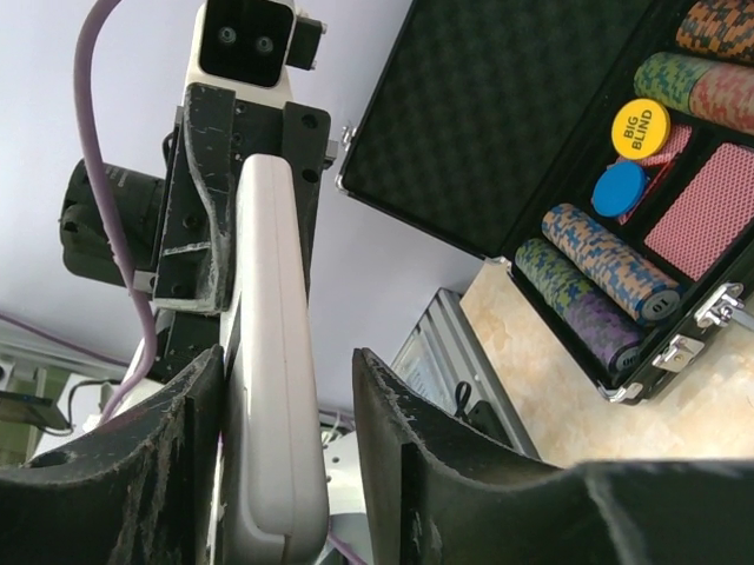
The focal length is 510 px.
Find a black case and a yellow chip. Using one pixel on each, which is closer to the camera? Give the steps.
Black case: pixel (477, 146), depth ≈ 53.6 cm
Yellow chip: pixel (641, 128), depth ≈ 43.2 cm
Compare the depths: 43.2 < 53.6
Closer to the camera: yellow chip
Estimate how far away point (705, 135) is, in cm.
38.9
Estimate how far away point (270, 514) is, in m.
0.09
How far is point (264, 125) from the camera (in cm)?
23.8
